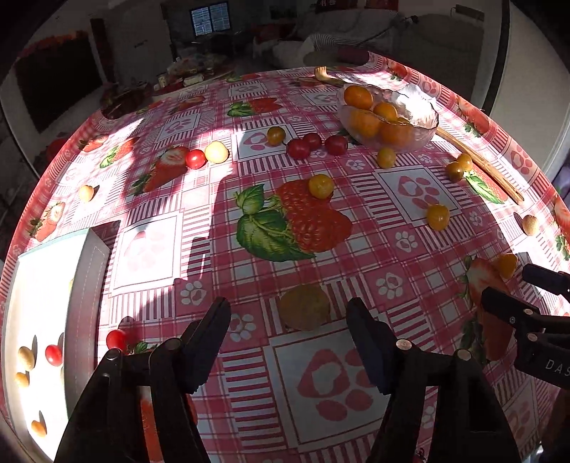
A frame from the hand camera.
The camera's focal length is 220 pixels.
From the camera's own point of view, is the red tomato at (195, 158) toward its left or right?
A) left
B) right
A
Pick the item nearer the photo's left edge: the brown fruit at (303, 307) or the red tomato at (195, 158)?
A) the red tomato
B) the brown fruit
A
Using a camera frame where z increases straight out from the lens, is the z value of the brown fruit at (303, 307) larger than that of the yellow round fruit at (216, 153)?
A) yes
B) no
B
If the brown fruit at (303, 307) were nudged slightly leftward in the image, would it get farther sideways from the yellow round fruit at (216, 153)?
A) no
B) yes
A
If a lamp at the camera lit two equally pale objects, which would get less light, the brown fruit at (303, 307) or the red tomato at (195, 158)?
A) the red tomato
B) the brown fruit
A
